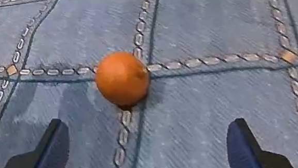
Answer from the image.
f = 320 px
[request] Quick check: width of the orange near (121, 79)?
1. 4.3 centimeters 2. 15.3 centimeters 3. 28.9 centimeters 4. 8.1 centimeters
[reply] 1. 4.3 centimeters
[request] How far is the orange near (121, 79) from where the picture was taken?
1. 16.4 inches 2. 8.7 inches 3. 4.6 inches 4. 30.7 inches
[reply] 2. 8.7 inches
